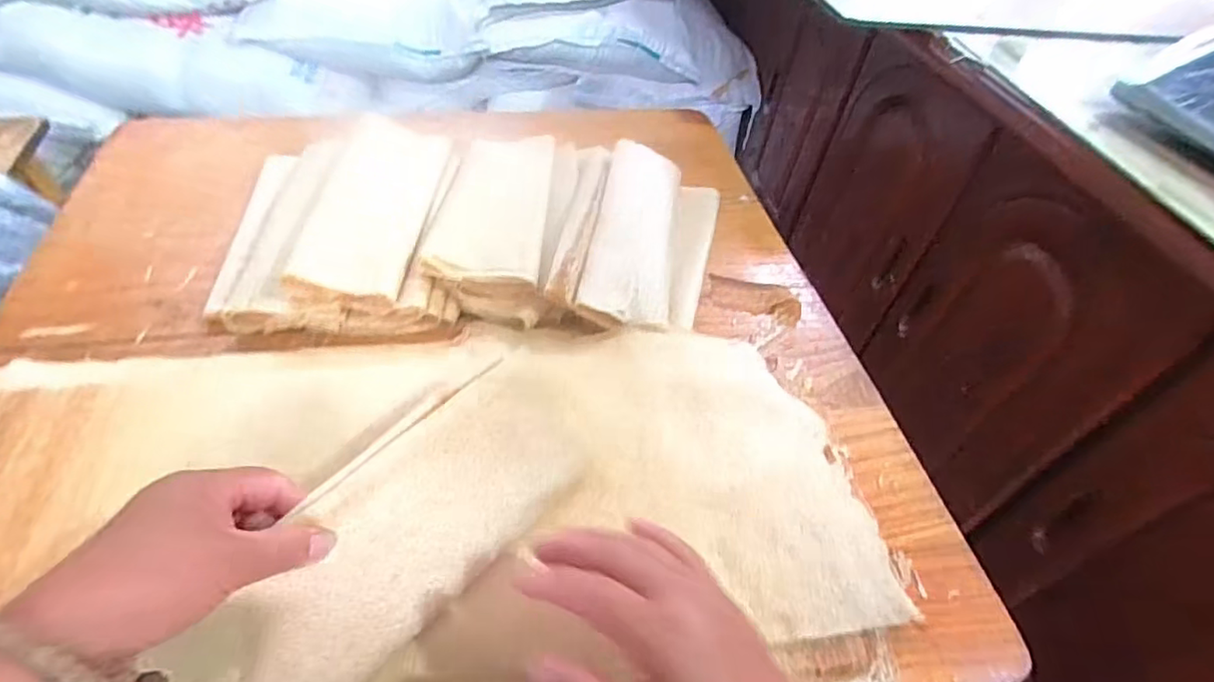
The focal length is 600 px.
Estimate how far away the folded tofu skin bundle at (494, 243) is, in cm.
64.1
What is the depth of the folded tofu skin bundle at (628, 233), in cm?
63.2
